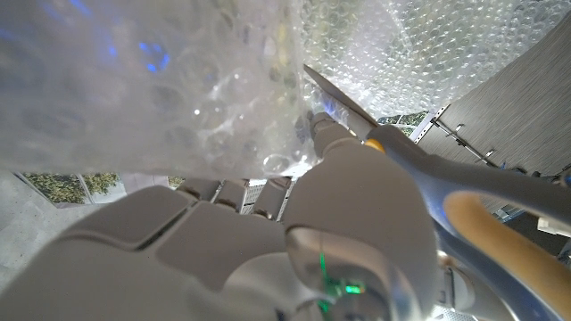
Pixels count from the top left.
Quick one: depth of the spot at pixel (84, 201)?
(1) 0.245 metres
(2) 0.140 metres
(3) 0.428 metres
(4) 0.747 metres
(4)
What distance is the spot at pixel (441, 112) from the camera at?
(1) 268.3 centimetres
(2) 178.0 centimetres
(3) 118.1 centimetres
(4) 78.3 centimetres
(2)
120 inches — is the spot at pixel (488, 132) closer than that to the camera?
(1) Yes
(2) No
(1)
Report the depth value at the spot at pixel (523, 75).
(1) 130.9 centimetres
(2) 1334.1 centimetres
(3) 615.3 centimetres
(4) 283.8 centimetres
(1)
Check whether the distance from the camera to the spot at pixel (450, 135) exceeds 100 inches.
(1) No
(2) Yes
(1)
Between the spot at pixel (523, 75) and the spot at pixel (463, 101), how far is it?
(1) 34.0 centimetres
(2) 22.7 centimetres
(1)
